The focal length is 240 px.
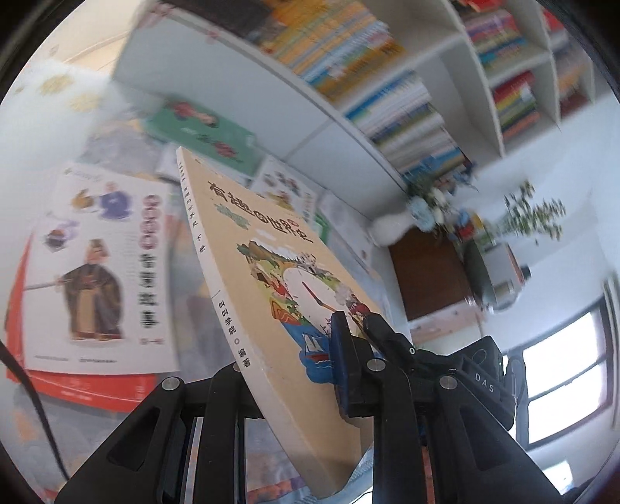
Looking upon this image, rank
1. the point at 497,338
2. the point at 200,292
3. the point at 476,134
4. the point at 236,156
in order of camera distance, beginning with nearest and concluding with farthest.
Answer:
1. the point at 200,292
2. the point at 236,156
3. the point at 476,134
4. the point at 497,338

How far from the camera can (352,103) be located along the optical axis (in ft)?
1.478

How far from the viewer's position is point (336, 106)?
1.498 feet

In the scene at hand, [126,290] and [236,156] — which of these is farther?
[236,156]

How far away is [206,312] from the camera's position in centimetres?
25.8

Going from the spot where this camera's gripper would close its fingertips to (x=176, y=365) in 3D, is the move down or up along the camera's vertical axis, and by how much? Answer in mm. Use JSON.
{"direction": "down", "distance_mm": 71}

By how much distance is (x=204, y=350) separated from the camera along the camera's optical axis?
0.236 metres

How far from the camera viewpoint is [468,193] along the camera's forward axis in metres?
0.672

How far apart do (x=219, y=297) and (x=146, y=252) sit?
0.182 meters

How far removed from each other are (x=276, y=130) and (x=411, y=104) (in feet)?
1.159

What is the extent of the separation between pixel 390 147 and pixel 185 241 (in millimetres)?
592

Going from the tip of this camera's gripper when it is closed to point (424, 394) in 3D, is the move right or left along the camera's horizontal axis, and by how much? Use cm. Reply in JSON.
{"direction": "right", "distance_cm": 4.2}

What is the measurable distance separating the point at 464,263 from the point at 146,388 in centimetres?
85.0

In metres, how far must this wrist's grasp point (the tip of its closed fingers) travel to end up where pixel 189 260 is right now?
0.205

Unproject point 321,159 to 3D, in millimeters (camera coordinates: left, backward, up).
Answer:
(-32, -573, 249)

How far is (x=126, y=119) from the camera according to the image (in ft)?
0.842

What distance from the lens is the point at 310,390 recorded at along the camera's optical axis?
3.19 inches

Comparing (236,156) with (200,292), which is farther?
(236,156)

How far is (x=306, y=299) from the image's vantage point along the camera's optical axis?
0.134 m

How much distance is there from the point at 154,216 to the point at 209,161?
165 millimetres

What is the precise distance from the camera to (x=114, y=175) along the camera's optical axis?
0.666 feet

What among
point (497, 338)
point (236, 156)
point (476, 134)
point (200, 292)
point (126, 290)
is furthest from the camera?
point (497, 338)

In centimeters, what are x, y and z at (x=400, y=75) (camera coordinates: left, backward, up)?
(-20.2, -38.4, 40.1)

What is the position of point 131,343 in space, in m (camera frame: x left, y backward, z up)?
(0.164, -0.164, -0.080)

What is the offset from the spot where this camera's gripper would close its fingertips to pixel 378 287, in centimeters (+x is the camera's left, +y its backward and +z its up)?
(-18.8, -48.7, -4.8)

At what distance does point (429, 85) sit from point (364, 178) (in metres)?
0.400

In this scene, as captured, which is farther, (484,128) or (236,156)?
(484,128)
